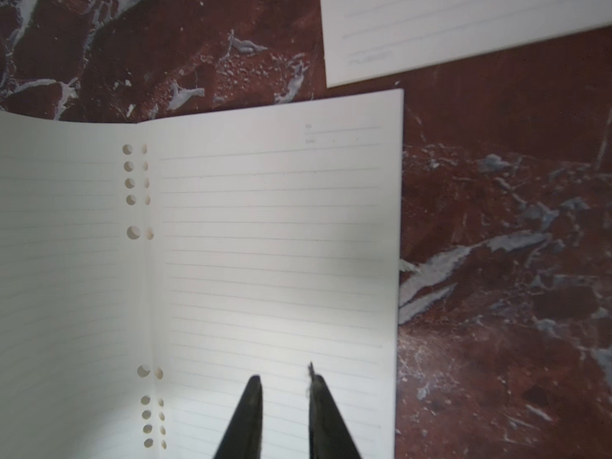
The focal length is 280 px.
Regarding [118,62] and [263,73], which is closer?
[263,73]

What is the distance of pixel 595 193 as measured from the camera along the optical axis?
0.120 meters

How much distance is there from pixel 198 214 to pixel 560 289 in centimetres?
17.6

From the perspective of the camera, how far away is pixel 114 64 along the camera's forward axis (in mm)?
167

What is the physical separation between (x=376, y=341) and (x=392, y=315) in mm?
15

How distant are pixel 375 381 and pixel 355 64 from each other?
0.145 m

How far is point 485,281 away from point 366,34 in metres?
0.117

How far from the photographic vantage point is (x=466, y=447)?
14.1 centimetres

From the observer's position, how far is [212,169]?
0.515ft

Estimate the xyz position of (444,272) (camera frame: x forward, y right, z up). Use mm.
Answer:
(136, 63, -18)

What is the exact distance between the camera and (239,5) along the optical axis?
0.145 m

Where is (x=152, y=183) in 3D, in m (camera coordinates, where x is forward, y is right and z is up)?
(0.167, -0.095, 0.027)

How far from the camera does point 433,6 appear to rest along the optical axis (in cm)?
12.4

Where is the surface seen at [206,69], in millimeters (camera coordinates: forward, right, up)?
(153, -56, 83)

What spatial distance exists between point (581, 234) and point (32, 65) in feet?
1.078

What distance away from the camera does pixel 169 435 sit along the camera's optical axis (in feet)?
0.601

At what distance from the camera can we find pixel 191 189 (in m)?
0.161

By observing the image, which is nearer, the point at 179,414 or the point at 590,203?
the point at 590,203

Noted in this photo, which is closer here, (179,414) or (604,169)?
(604,169)

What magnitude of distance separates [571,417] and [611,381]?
21mm

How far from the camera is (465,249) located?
5.21 inches
